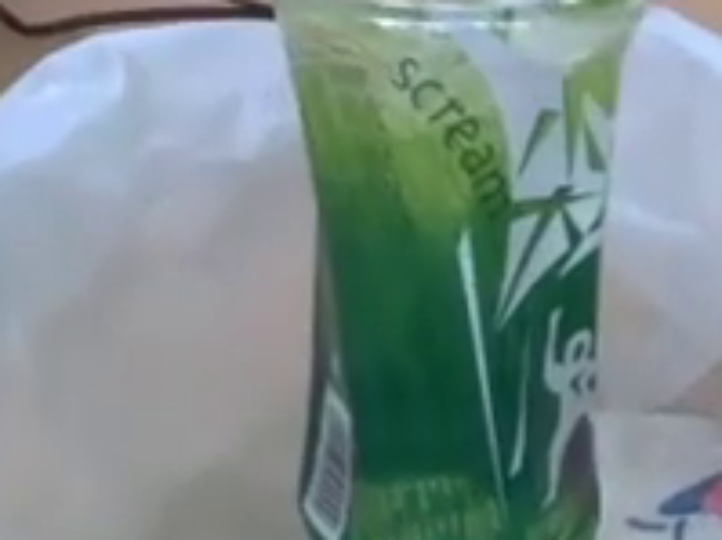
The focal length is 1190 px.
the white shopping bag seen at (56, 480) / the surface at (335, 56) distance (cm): 12
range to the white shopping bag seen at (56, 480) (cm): 27
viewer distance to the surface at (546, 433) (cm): 25
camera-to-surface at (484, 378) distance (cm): 24
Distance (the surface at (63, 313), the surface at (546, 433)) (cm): 11
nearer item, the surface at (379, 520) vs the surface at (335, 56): surface at (335, 56)
